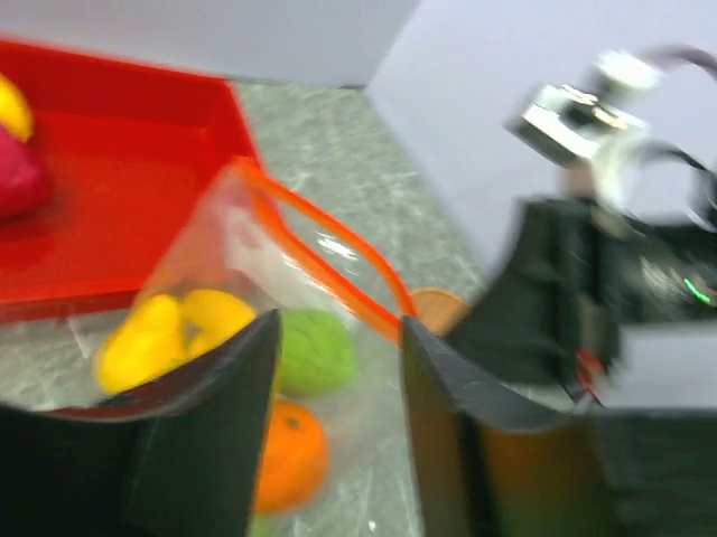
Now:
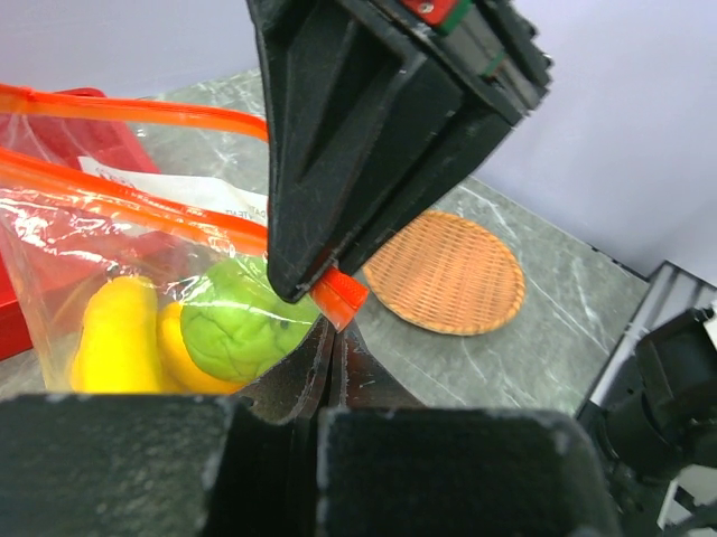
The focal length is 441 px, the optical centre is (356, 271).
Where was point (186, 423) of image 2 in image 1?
on the gripper
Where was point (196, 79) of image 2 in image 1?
[288, 79]
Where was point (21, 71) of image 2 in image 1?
[160, 26]
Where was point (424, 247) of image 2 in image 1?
[436, 322]
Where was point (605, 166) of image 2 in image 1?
hidden
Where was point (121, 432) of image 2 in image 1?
on the gripper
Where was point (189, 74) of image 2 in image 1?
[286, 74]
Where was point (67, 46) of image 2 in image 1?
[207, 20]
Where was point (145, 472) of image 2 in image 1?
on the gripper
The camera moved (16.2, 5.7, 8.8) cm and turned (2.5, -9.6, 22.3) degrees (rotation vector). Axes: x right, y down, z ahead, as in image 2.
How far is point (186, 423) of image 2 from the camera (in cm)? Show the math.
Same point in image 1: it moves with the camera, so can't triangulate
Depth by eye ~ 3.2 cm
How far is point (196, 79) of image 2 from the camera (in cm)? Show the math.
Same point in image 1: (288, 79)
Lens distortion: small
Corrected for the turn = (288, 79) rotated by (-2.5, 9.6, -22.3) degrees = (300, 130)
Shift in x = 300 - 196 = 104 px
Pixels from centre = 300 - 356 = -56 px
Depth = (focal length * move right - pixels from centre * move ahead) / shift = (441 * 16.2 - (-56) * 8.8) / 104 = (7144.2 - (-492.8)) / 104 = 7637 / 104 = 73.4 cm
